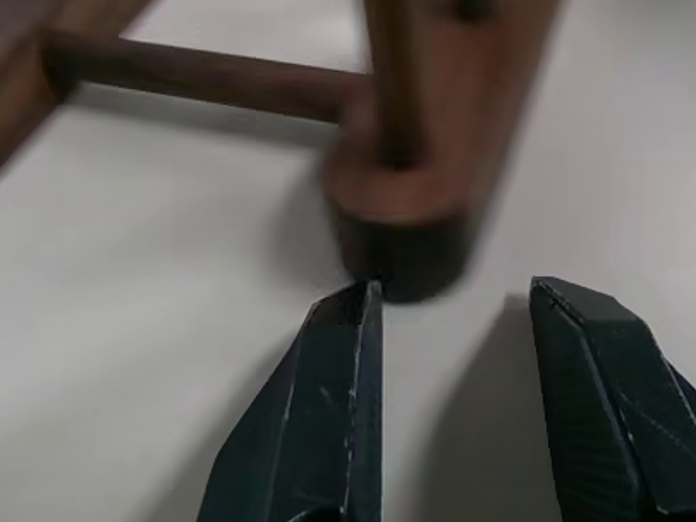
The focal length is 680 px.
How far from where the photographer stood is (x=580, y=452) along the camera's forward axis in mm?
74

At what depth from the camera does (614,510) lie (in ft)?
0.212

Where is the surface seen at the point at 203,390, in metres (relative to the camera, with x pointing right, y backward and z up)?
(-0.021, -0.103, -0.019)

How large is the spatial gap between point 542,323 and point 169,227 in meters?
0.067

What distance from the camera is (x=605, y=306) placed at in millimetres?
82

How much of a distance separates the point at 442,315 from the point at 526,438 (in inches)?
0.93

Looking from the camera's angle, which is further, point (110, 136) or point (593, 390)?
point (110, 136)

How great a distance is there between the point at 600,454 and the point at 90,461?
0.230 ft

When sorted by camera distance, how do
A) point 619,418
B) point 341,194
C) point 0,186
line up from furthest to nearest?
point 0,186 → point 341,194 → point 619,418

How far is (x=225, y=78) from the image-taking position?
126 millimetres

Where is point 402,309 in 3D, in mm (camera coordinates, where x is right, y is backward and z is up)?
(9, -109, -8)

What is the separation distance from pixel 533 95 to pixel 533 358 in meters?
0.060

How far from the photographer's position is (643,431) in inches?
2.51

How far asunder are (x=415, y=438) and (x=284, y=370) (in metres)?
0.029

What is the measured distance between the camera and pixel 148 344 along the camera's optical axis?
0.109m

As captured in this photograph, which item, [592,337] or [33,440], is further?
[33,440]

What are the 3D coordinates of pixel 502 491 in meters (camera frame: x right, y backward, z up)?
(0.021, -0.089, -0.031)

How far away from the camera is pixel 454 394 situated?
3.91 inches

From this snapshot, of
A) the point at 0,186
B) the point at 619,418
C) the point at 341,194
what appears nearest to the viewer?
the point at 619,418

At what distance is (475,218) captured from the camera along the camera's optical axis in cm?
10.3

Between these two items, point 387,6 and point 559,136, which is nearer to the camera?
point 387,6

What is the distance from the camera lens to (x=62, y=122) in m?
0.145

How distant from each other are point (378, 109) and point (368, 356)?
3.5 cm
